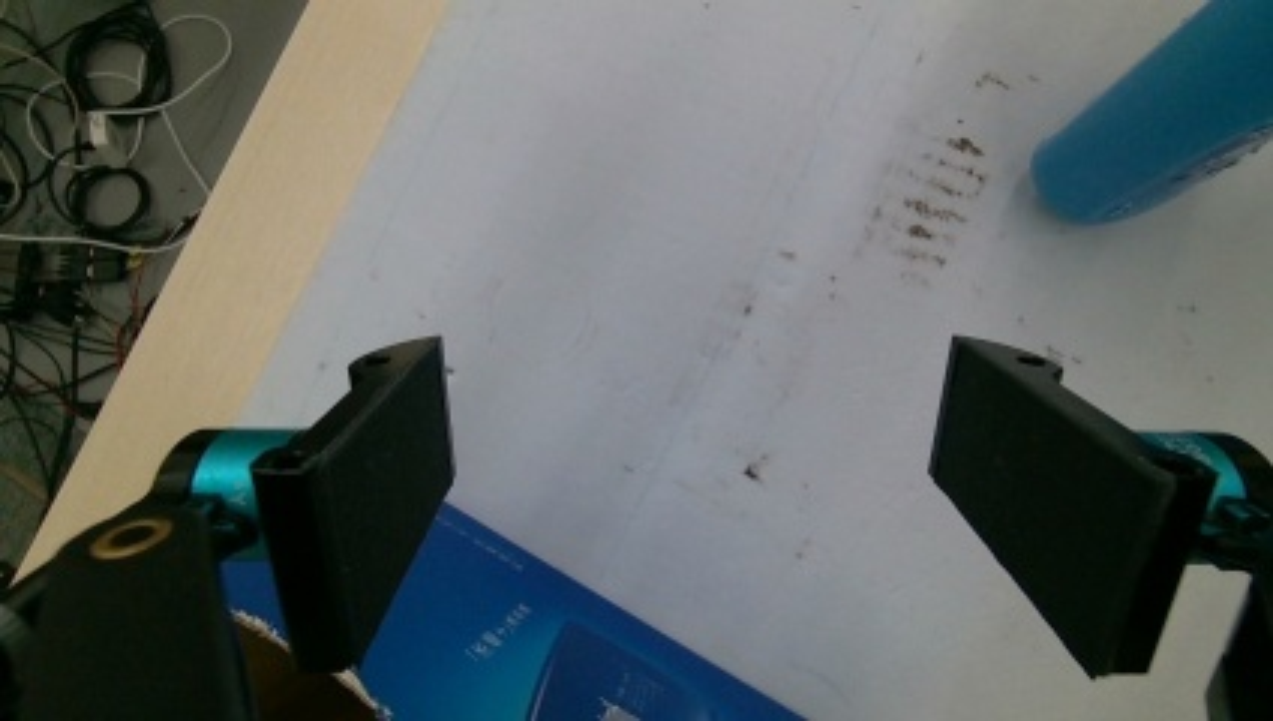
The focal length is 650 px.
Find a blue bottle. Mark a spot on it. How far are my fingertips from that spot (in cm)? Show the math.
Where the fingertips would meet: at (692, 403), depth: about 11.4 cm
Blue bottle: at (1178, 121), depth: about 19.7 cm
Forward = object depth - fingertip depth = 19.7 - 11.4 = 8.3 cm
Right of the fingertips: about 15.6 cm
Down from the fingertips: about -8.0 cm
Straight-line distance = sqrt(forward^2 + right^2 + down^2) = sqrt(8.3^2 + 15.6^2 + (-8.0)^2) = 19.4 cm
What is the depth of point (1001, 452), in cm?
9.2
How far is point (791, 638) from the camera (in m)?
0.295
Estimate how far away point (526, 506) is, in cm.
31.4
